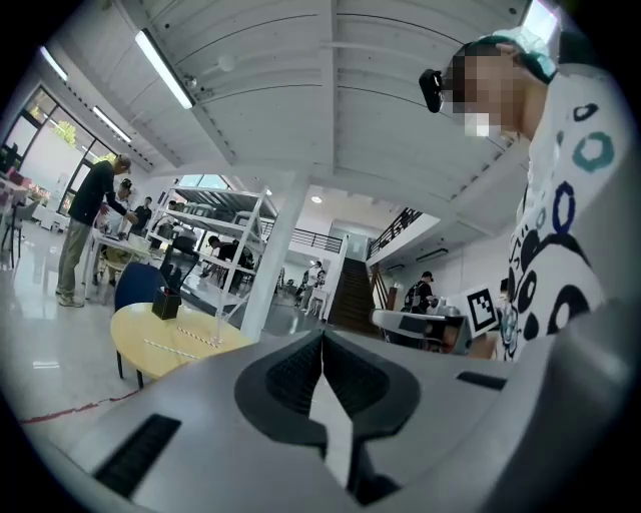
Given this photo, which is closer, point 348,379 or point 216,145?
point 348,379

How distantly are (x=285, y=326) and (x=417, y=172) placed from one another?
3253 mm

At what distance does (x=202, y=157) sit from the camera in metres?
2.488

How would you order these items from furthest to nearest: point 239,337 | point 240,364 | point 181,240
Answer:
point 181,240
point 239,337
point 240,364

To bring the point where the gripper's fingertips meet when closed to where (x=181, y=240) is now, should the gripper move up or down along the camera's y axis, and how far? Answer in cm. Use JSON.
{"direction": "up", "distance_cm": 23.2}

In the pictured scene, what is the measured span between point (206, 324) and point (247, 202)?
168.0cm

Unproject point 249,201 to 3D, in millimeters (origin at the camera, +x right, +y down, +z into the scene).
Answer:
(-920, -719, 1827)

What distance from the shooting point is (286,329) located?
7.818 feet

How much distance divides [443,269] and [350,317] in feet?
9.386

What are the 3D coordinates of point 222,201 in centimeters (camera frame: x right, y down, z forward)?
(-149.4, -84.3, 203.1)

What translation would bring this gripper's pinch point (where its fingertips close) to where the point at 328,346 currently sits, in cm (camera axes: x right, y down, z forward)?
(-0.2, 1.1, -1.1)

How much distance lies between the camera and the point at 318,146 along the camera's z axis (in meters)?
1.919

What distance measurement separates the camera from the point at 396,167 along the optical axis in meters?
1.862

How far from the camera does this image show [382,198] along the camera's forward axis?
2.205 metres

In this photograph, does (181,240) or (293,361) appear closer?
(293,361)

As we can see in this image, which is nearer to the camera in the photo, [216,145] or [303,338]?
[303,338]

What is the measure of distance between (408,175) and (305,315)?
377.8 centimetres

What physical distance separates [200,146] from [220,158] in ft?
1.623

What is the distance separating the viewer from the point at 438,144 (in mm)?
1266

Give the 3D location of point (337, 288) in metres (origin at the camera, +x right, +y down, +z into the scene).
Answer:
(0.438, 0.810, 3.796)

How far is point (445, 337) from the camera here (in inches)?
6.36

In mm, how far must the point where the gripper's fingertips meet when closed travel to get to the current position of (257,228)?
1859

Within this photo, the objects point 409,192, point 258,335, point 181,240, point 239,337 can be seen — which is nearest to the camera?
point 239,337

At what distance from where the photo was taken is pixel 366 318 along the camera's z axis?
3.946 metres

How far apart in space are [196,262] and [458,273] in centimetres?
486.4

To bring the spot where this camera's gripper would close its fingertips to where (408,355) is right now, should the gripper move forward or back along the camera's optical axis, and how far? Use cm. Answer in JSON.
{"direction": "back", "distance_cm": 3.9}

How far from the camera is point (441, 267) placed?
3.492 metres
